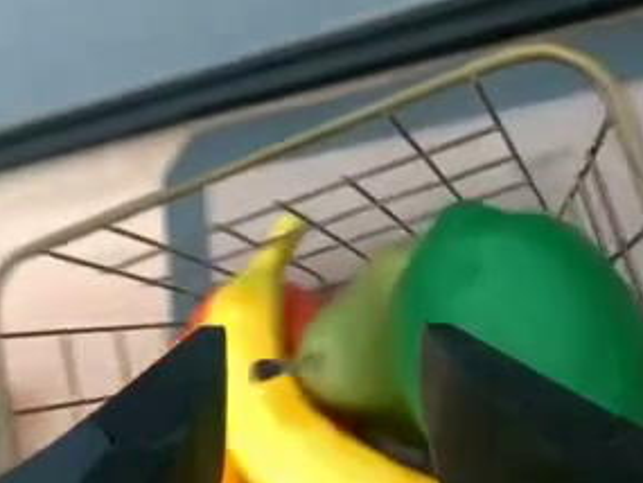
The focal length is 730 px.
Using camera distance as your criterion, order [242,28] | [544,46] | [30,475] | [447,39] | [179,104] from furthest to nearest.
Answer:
[242,28]
[179,104]
[447,39]
[544,46]
[30,475]

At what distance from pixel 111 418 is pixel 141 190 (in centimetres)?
32.2

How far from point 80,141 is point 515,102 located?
0.23 metres

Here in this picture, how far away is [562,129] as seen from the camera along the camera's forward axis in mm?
301

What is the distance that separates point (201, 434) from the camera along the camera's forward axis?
7.9 centimetres

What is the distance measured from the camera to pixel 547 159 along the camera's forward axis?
0.993ft

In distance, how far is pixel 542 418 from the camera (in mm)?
76

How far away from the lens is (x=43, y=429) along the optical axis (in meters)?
0.39

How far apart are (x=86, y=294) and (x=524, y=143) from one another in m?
0.24

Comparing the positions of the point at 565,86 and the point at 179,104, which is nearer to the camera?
the point at 565,86

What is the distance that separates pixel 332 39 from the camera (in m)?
0.33

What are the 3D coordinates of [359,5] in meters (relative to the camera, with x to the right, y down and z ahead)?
(0.064, -0.412, 1.273)

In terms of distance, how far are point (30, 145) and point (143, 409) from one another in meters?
0.37

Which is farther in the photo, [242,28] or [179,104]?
[242,28]

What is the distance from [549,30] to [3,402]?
0.34 metres

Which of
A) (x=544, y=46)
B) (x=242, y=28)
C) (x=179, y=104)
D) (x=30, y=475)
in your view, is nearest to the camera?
(x=30, y=475)

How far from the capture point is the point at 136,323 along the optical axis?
37.4 centimetres

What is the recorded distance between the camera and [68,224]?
0.40 meters

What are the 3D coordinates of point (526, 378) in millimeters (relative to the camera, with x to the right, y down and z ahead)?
(23, 16, 86)

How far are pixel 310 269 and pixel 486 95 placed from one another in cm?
10.8

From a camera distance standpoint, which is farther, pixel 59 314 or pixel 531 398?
pixel 59 314

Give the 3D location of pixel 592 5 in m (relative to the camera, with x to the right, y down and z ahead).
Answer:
(0.104, -0.092, 0.291)

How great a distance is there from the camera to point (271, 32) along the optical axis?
4.373ft
